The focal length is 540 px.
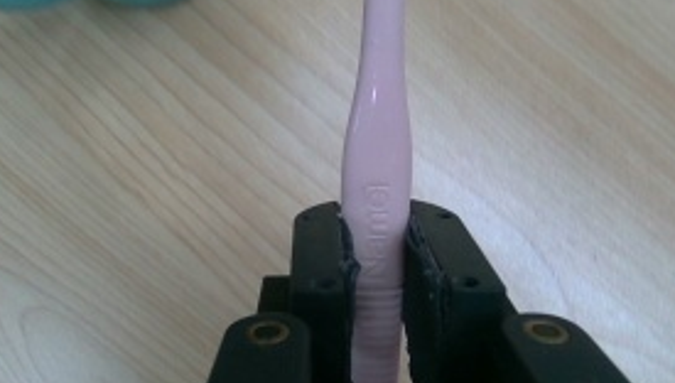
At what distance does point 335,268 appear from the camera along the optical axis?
0.264ft

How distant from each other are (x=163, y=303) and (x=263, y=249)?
40mm

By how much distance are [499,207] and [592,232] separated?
3.2 cm

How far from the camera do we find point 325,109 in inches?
7.63

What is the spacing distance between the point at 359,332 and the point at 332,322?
23 mm

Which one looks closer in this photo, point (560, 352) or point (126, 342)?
point (560, 352)

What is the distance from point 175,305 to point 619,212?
156 mm

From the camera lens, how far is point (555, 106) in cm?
19.0

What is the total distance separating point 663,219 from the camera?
18.1 cm

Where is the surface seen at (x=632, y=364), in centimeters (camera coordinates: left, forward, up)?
(-9.6, 17.3, -5.7)

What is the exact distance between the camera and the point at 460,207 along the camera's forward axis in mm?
185

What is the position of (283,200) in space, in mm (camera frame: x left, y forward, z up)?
(19, 189, -3)

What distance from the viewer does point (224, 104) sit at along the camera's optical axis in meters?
0.196

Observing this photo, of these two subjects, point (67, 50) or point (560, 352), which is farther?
point (67, 50)

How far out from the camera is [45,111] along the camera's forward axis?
0.199 m

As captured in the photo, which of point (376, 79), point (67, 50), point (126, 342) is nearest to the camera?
point (376, 79)

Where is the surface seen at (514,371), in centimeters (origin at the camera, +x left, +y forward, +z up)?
(-2.2, 6.7, -2.3)

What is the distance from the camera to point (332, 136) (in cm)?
19.2

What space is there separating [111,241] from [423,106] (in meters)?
0.121

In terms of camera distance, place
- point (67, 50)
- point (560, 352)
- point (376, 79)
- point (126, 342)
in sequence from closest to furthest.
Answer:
point (560, 352) → point (376, 79) → point (126, 342) → point (67, 50)

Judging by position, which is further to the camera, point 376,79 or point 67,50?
point 67,50

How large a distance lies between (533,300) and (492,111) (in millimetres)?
67

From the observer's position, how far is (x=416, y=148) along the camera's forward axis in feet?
0.628
